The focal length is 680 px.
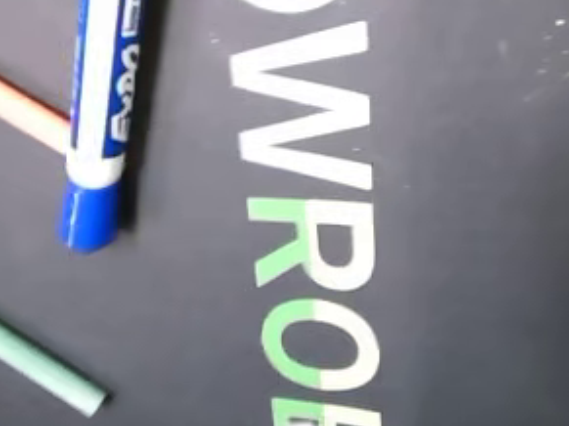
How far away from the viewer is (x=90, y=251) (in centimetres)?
21.3

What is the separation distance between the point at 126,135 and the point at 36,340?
10.8 centimetres

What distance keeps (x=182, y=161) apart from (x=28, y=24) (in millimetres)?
62

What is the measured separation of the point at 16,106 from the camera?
0.202 meters

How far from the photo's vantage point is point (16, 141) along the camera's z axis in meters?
0.216

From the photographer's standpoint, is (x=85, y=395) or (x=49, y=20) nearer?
(x=49, y=20)

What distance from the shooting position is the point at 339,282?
0.717 feet

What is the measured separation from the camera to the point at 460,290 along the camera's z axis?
0.692ft

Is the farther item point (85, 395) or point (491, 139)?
point (85, 395)

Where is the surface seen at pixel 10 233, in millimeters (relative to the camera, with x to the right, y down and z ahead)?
(-97, 7, 236)

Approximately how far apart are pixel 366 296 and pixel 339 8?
9.2 cm

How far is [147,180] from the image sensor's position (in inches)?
8.40

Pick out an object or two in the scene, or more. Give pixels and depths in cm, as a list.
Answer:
- blue marker [112, 49]: 17.4 cm

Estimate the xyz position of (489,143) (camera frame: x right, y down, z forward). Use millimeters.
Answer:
(55, -19, 185)

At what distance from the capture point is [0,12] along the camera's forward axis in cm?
19.3

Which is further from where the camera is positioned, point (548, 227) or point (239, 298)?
point (239, 298)

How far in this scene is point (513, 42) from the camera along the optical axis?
170 millimetres
